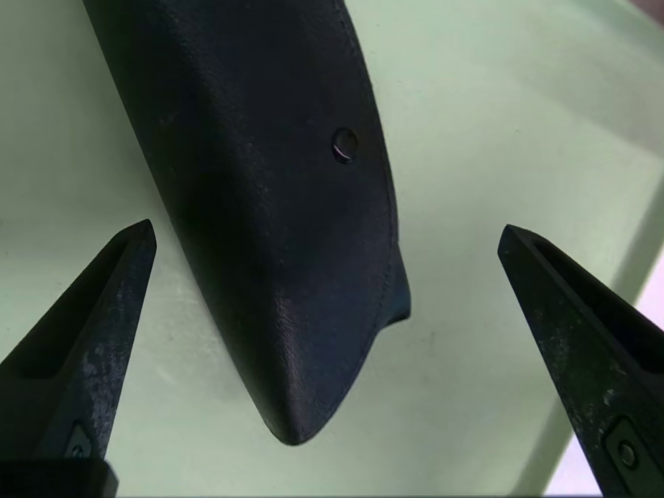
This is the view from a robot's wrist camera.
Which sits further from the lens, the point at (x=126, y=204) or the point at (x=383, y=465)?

point at (x=383, y=465)

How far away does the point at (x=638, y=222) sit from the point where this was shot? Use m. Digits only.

0.25

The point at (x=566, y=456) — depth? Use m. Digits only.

0.29

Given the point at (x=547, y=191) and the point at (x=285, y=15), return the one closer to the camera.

point at (x=285, y=15)

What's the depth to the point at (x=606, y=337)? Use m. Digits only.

0.08

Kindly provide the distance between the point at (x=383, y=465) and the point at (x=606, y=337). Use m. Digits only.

0.17

